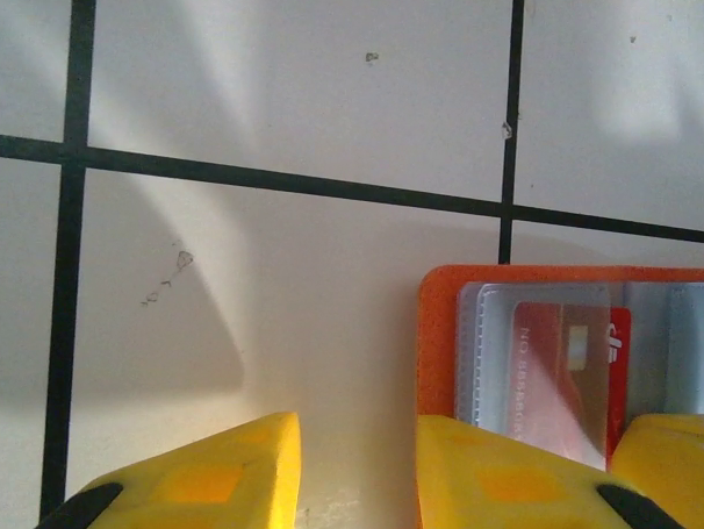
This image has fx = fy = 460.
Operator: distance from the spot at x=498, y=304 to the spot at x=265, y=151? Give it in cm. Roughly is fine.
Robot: 6 cm
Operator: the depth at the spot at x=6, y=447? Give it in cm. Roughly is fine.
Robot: 8 cm
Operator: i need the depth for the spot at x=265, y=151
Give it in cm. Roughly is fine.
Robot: 10 cm
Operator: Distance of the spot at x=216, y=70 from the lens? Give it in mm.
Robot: 93 mm
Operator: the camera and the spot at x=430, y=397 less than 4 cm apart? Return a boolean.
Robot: false
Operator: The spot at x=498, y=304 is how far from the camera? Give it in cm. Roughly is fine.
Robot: 10 cm
